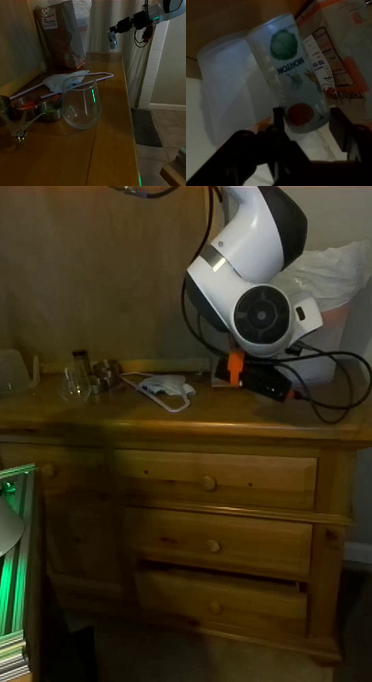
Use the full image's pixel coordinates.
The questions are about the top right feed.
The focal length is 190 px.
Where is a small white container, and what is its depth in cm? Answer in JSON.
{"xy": [291, 75], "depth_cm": 14.7}
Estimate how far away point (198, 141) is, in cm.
60.8
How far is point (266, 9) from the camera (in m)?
0.30
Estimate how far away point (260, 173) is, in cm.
30.9
